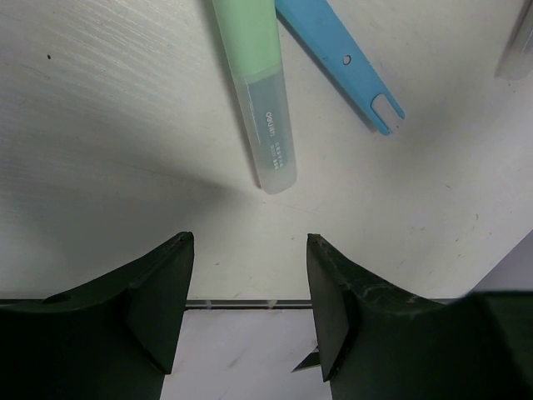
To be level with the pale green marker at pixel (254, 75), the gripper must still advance 4.9 cm.
